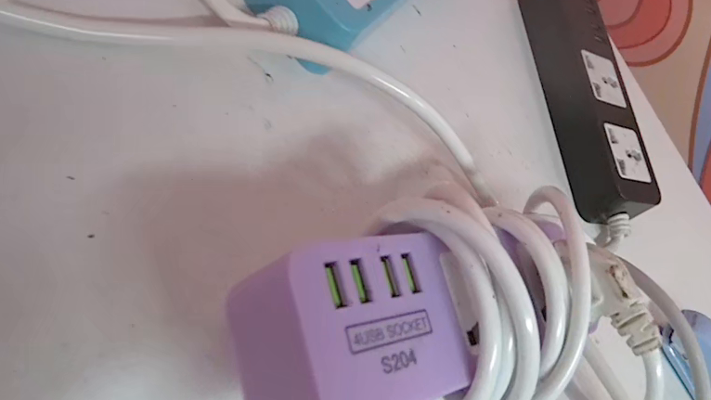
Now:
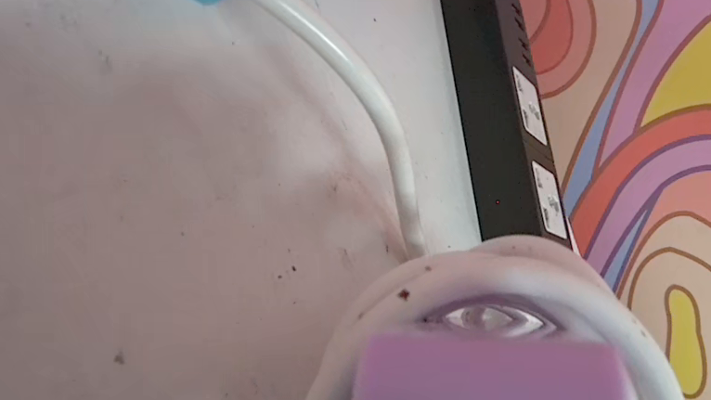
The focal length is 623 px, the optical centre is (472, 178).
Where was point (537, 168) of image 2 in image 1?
[613, 128]
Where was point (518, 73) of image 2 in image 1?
[588, 53]
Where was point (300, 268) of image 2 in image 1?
hidden
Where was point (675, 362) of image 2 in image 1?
out of view
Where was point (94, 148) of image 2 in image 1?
[267, 171]
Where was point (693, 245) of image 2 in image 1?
out of view
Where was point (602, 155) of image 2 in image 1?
out of view
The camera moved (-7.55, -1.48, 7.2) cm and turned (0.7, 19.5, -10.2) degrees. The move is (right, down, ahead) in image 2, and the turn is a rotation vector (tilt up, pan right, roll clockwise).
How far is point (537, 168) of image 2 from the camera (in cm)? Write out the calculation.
Match in image 1: (613, 128)
Lens distortion: small
Corrected for the turn = (613, 128) rotated by (-0.7, -19.5, 10.2) degrees = (405, 143)
Parallax in x = 405 - 537 = -132 px
Pixels from centre = 405 - 472 = -67 px
Depth = (focal length · move right - pixels from centre · move ahead) / parallax = (623 · (-7.55) - (-67) · 7.2) / (-132) = (-4703.65 - (-482.4)) / (-132) = -4221.25 / (-132) = 32.0 cm
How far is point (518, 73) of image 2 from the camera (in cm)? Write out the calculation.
Match in image 1: (588, 53)
Lens distortion: small, but non-square pixels can throw off triangulation
Estimated depth ≈ 33.1 cm
